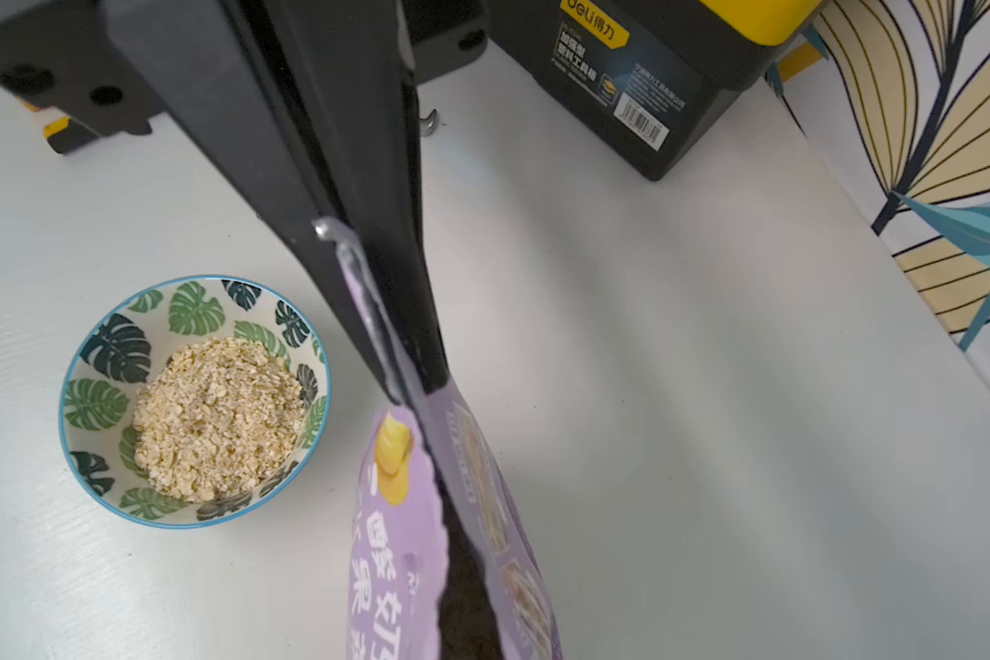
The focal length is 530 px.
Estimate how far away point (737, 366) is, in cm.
37.5
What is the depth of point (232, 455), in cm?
27.1
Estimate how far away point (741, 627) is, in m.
0.320
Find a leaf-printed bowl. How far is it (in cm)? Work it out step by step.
Position in the image: (174, 313)
Edge pixels: (185, 527), (204, 277)
Size in pixels = sqrt((204 - 185)**2 + (527 - 277)**2) = 251 px
Physical size ~ 12.0 cm
Depth = focal length * physical size / size in pixels = 530 * 12.0 / 251 = 25.3 cm
